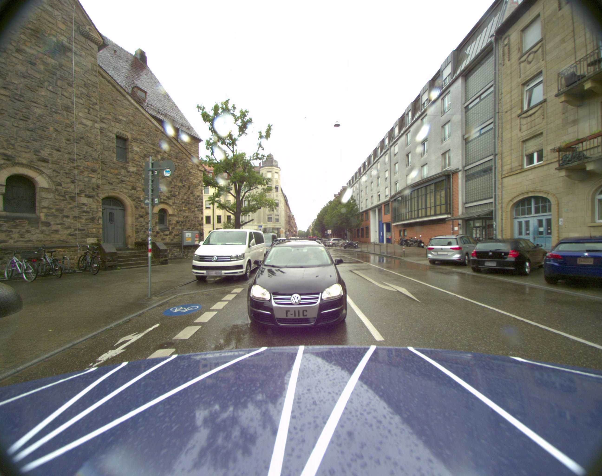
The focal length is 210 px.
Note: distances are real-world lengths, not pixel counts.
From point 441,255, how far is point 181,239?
15887 mm

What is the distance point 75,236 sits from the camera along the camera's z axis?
9067mm

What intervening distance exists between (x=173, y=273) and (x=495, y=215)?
2104 centimetres

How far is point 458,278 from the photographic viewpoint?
1073 cm

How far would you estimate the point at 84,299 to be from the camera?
5.70 meters

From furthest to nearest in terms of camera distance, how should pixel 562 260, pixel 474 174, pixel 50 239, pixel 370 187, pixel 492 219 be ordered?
1. pixel 370 187
2. pixel 474 174
3. pixel 492 219
4. pixel 50 239
5. pixel 562 260

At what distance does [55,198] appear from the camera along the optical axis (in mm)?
8571

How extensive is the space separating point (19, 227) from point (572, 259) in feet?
59.6

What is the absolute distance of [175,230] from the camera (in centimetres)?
1426

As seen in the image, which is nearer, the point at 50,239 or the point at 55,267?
the point at 55,267

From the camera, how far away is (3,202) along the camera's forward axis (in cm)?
766

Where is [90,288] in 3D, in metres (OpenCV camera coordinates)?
(-6.74, 1.54, 6.74)

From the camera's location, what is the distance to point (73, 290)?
21.2 ft

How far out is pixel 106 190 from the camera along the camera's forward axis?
10875 mm

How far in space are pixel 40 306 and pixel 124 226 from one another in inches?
312

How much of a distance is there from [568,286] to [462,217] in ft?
40.1

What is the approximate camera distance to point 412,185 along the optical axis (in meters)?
24.3

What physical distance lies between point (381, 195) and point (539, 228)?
83.3ft

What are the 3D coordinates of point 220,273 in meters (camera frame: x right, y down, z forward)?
(-2.68, 1.08, 6.93)

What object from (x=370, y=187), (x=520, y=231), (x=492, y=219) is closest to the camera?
(x=520, y=231)

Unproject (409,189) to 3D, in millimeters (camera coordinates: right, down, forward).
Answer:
(12890, -6156, 25486)

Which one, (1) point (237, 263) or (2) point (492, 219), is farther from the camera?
(2) point (492, 219)

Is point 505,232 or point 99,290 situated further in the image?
point 505,232
